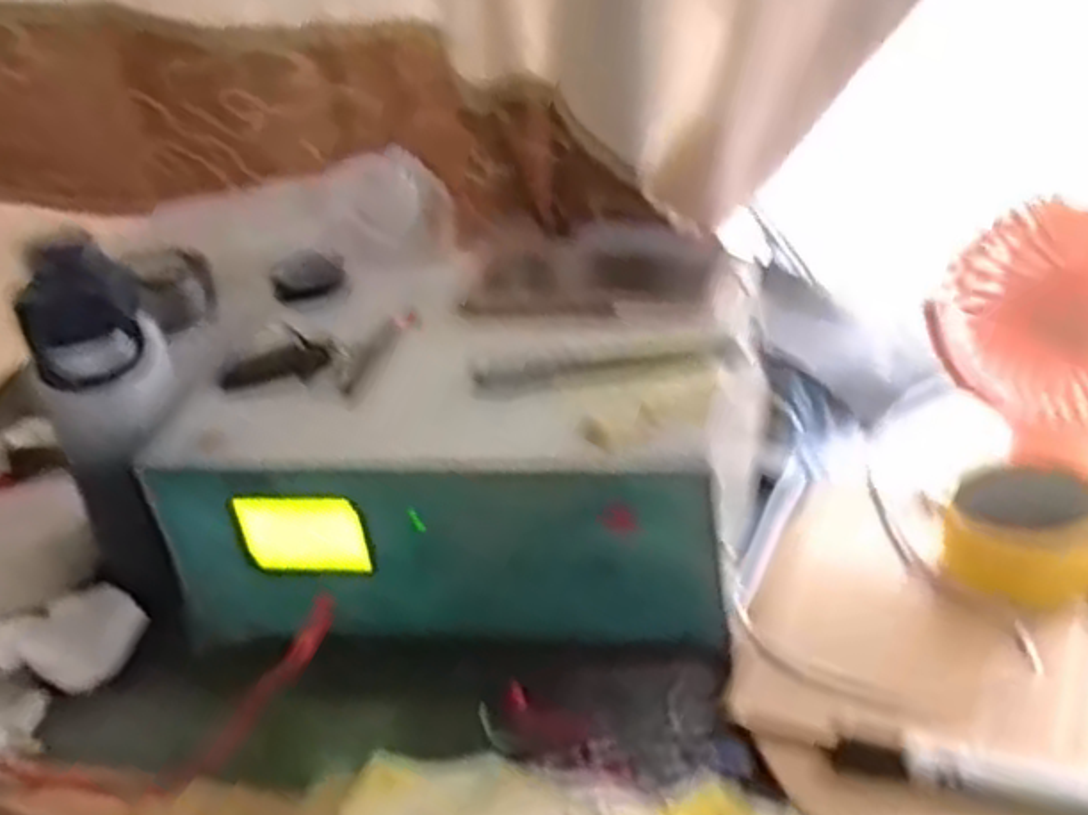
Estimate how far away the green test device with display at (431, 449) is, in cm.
72.2
